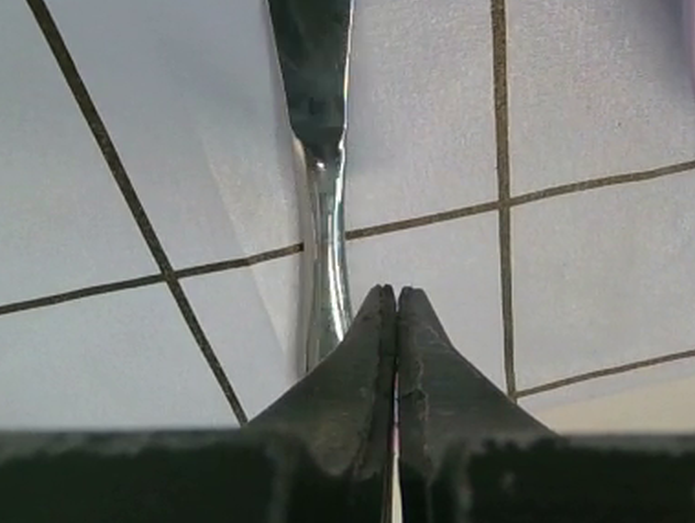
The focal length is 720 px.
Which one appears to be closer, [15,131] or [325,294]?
[15,131]

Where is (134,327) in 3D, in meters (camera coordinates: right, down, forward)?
(-0.053, 0.016, 0.187)

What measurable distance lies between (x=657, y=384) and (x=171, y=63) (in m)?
0.192

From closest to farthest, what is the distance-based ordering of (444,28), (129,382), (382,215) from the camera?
(444,28) < (382,215) < (129,382)

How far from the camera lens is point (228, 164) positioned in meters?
0.155

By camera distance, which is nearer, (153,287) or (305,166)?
(305,166)

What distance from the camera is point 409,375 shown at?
0.320 ft

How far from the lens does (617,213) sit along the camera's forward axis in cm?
18.0

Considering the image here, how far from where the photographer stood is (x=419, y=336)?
4.44 inches

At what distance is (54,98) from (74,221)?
31 millimetres

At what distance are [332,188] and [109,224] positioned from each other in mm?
50

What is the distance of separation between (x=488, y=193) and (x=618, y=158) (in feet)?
0.108

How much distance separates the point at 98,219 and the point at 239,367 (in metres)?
0.063

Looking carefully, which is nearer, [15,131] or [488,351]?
[15,131]

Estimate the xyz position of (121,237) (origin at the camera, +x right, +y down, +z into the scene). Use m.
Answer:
(-0.051, -0.006, 0.166)

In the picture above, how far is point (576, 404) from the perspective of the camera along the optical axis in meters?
0.242

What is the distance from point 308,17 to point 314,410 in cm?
7.7

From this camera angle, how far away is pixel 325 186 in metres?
0.159

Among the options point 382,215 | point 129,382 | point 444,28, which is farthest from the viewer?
point 129,382

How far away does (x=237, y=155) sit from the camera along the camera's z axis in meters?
0.154

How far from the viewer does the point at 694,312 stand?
0.215 m

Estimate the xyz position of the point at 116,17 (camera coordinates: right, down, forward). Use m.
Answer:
(-0.042, -0.044, 0.130)

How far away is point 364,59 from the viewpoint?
0.462 feet
